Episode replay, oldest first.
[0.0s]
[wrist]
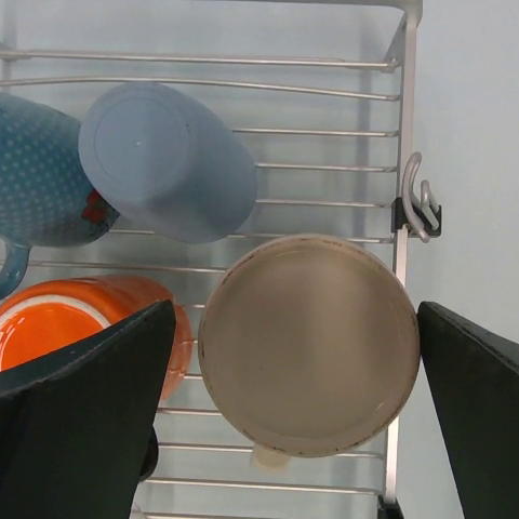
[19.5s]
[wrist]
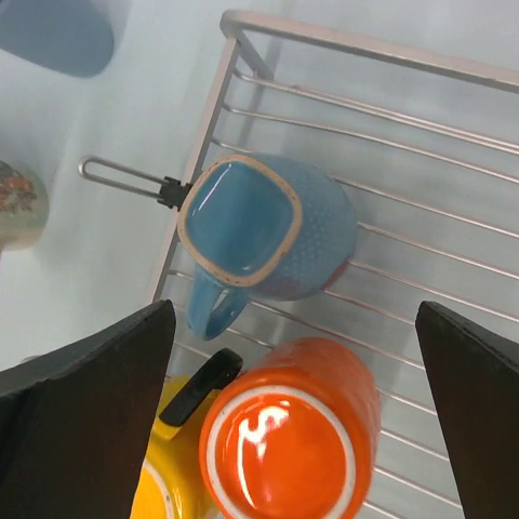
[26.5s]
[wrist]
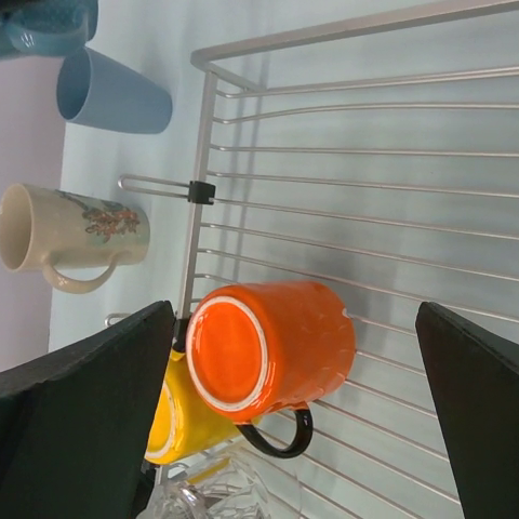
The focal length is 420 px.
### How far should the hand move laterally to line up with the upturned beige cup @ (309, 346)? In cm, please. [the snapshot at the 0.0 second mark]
right 0.5 cm

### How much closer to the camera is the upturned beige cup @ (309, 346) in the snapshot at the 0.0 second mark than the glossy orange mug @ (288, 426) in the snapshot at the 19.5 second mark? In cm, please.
5.6 cm

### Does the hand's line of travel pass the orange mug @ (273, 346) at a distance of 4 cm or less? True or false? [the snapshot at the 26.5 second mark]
false

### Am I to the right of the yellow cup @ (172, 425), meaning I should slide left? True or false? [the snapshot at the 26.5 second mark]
true

